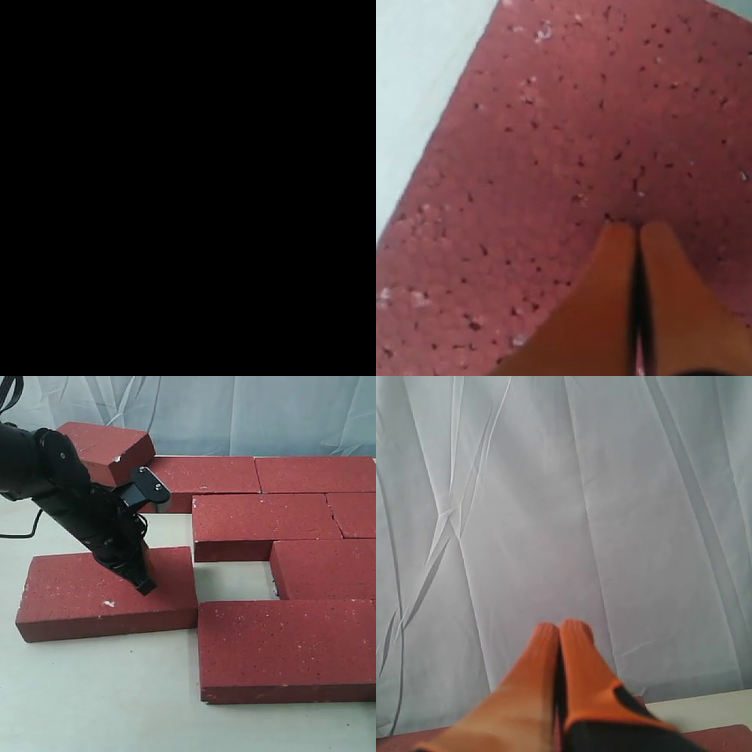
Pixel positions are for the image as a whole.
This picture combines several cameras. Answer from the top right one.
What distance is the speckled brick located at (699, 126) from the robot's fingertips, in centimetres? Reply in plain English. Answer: The gap is 3 cm.
